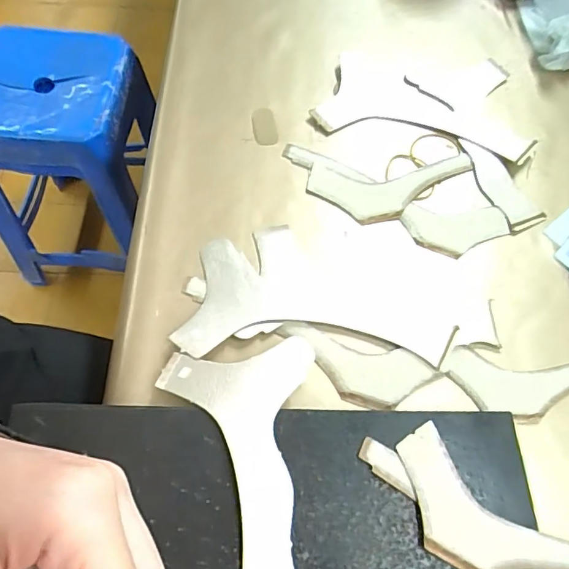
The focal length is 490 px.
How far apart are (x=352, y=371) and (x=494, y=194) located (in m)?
0.195

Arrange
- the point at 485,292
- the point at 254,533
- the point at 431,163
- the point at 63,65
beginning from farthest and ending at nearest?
the point at 63,65, the point at 431,163, the point at 485,292, the point at 254,533

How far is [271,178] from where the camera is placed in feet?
1.307

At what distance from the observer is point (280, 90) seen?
436mm

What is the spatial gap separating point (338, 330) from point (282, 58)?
0.268 m

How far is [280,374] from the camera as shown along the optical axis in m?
0.307

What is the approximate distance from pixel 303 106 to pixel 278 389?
259mm

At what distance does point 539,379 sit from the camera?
33.4 centimetres

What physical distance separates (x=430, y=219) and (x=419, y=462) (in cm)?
18.9

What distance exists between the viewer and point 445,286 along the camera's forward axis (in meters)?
0.358

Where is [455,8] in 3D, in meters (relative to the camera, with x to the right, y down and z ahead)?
(0.175, -0.283, 0.500)

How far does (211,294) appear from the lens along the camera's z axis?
13.70 inches

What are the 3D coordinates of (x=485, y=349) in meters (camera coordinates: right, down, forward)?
(0.140, 0.045, 0.339)

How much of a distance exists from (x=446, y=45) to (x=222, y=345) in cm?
36.7

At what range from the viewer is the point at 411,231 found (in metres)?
0.381

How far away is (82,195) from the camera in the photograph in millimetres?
1188

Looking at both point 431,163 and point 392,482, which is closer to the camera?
point 392,482

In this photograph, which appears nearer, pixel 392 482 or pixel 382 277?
pixel 392 482

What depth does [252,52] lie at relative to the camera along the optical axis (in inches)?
17.95

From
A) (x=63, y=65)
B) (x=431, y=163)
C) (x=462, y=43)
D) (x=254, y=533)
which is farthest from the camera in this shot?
(x=63, y=65)

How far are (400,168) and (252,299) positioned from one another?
17.0 centimetres

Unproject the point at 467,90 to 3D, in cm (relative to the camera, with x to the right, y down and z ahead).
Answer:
(16.8, -17.8, 44.9)
